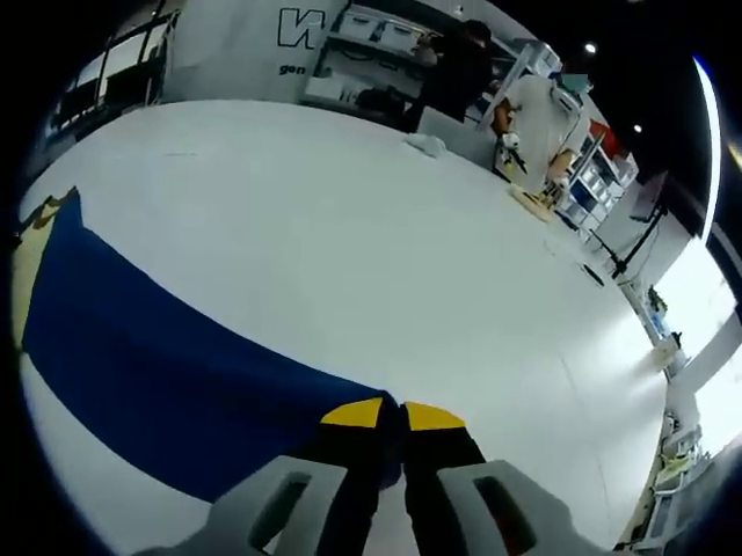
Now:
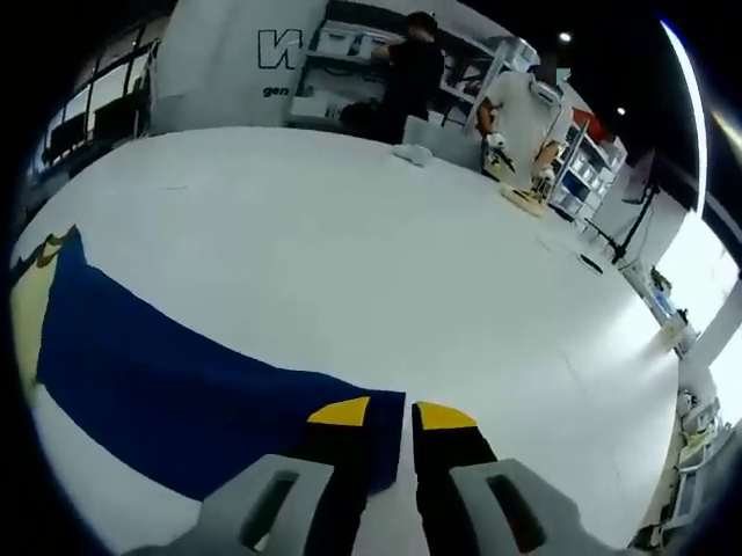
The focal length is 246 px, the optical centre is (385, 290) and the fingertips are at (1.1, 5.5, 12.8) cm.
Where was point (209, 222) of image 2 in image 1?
[215, 193]
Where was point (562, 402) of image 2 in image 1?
[556, 412]
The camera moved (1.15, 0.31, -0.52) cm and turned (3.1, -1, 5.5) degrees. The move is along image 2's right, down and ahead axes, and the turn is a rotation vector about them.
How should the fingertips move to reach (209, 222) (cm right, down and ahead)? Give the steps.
In image 1: (215, 193)
Lens distortion: too large to triangulate
Depth: about 20.9 cm
Right of the camera: about -19.1 cm
Down from the camera: about -7.3 cm
From the fingertips = (right, down, depth) - fingertips = (-19.1, -7.3, 20.9) - (1.1, 5.5, 12.8) = (-20.2, -12.8, 8.1) cm
Would closing now pinch that exact spot? no
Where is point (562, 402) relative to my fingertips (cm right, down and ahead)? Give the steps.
In image 1: (556, 412)
Lens distortion: too large to triangulate
Depth: about 16.6 cm
Right of the camera: about 16.5 cm
Down from the camera: about 10.5 cm
From the fingertips = (right, down, depth) - fingertips = (16.5, 10.5, 16.6) - (1.1, 5.5, 12.8) = (15.4, 5.0, 3.8) cm
Would closing now pinch that exact spot? no
